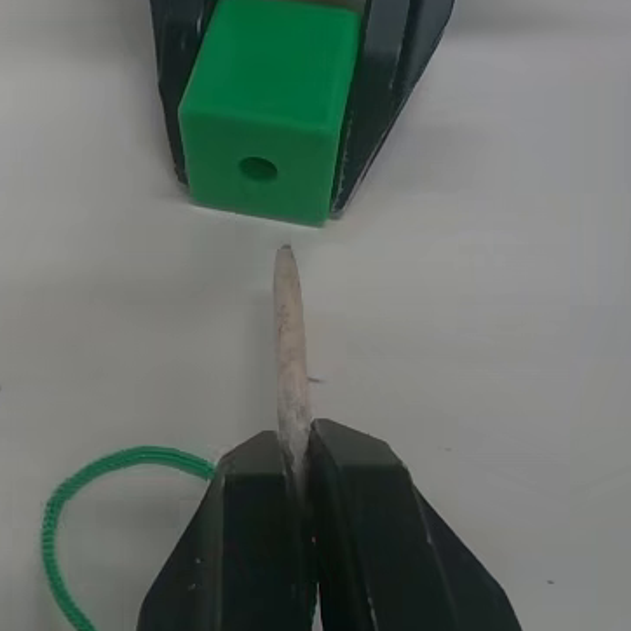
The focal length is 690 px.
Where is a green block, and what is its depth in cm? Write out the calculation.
Location: (264, 101)
Edges: (186, 92), (342, 120)
Size in the image = √((342 - 186)² + (120 - 92)²) = 158 px
True size ≈ 2.9 cm
Depth = focal length · true size / size in the image = 690 · 2.9 / 158 = 12.7 cm
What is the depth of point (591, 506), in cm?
11.8
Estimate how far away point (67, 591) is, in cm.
11.7
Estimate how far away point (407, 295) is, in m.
0.133
